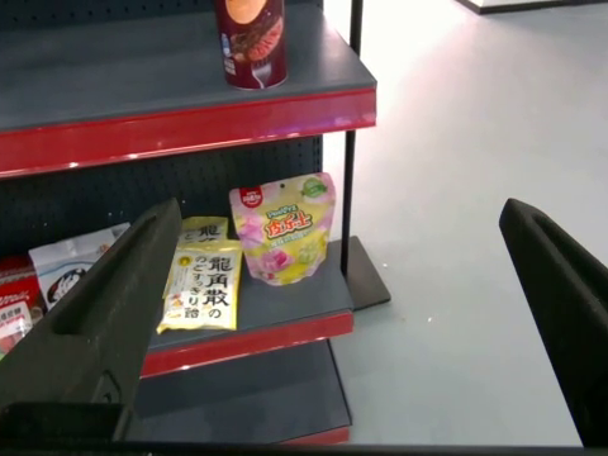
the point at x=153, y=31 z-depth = 0.58 m.
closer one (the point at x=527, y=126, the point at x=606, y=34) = The point at x=527, y=126.
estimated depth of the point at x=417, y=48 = 2.92 m.
